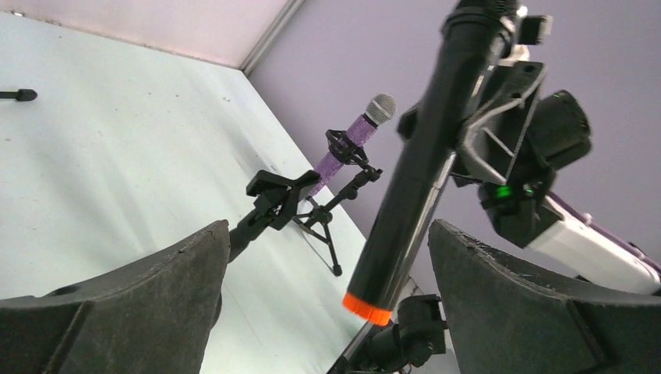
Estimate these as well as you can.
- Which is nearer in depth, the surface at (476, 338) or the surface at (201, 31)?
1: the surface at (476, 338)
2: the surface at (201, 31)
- 1
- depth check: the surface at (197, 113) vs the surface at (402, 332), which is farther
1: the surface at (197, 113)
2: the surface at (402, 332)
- 1
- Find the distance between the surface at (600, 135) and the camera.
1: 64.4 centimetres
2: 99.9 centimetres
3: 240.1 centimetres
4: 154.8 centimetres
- 1
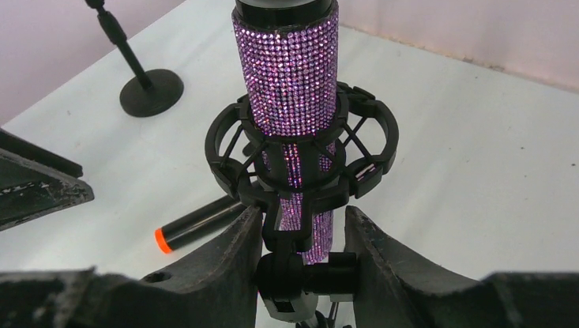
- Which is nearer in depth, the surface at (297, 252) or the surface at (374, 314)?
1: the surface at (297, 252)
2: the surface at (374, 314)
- 2
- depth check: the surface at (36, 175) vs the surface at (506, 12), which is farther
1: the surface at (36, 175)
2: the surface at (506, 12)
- 2
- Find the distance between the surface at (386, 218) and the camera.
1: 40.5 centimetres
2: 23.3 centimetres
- 1
